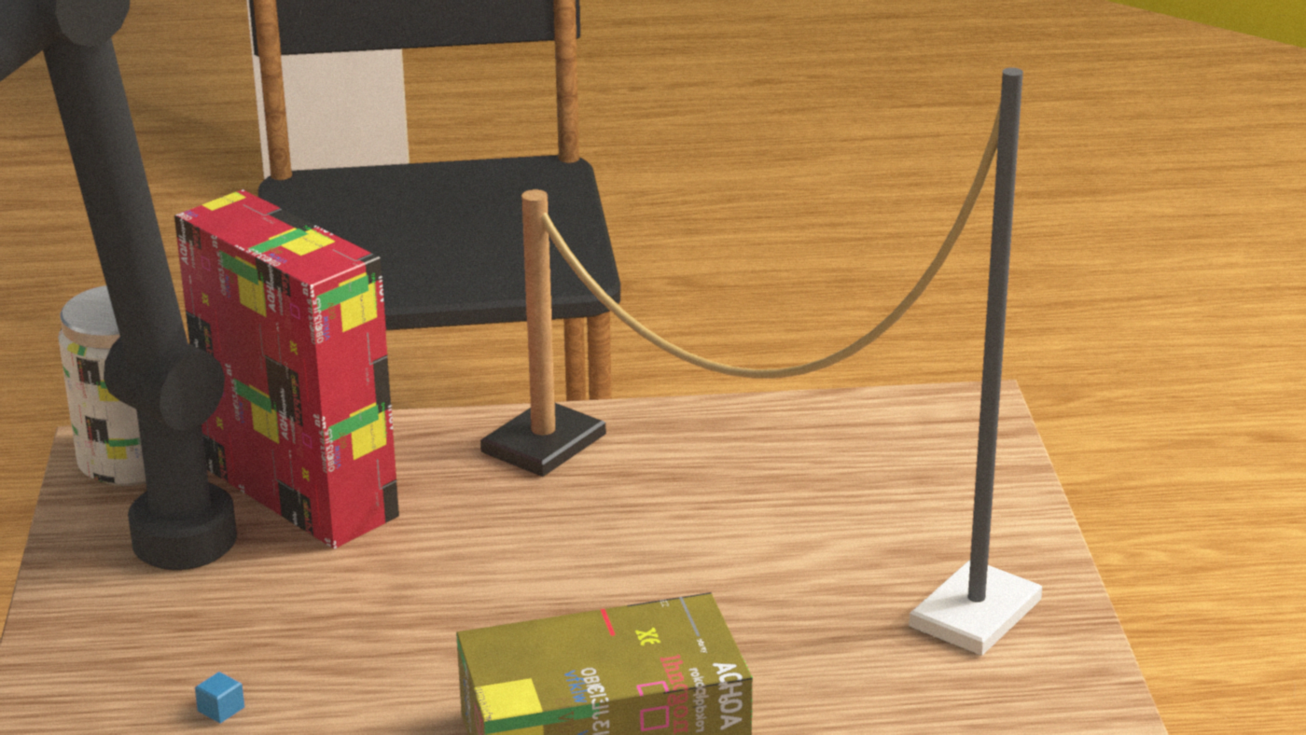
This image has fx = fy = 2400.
Prompt: How far is the box at pixel (608, 673) from me, looking through this camera (metres)? Return JSON.
Response: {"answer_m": 1.53}

Prompt: Measure the box at pixel (608, 673) to the cube at pixel (219, 697), straight line. Answer in metres. Return JSON.
Response: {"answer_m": 0.27}

Prompt: What's the as-the-crow-flies distance from the spot at pixel (158, 513) to the spot at pixel (830, 174) (metres)? Return JSON.
Response: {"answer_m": 2.61}

Prompt: the depth at the cube at pixel (219, 697) (metres)? Return JSON.
Response: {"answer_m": 1.59}

Prompt: Which of the spot at pixel (158, 513) and the spot at pixel (830, 174) is at the front, depth-wise? Return JSON.
Response: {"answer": "spot at pixel (158, 513)"}

